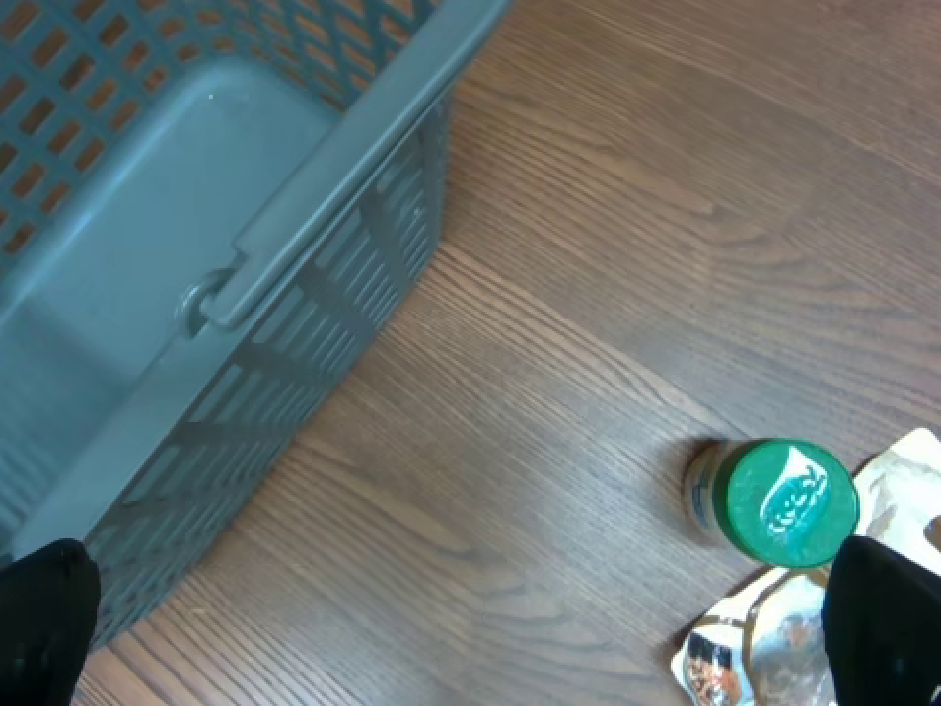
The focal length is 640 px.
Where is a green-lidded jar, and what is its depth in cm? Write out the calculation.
Position in the image: (768, 488)
Edge pixels: (770, 440), (770, 563)
Size in the image = 563 − 440 = 123 px
True size ≈ 6.1 cm
Distance = focal length × true size / size in the image = 640 × 6.1 / 123 = 31.7 cm
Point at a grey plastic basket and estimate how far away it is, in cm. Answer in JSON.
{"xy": [125, 184], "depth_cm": 44.4}
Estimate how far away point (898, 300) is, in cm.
41.8
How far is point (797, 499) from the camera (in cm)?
32.0
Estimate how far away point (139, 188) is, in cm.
44.3
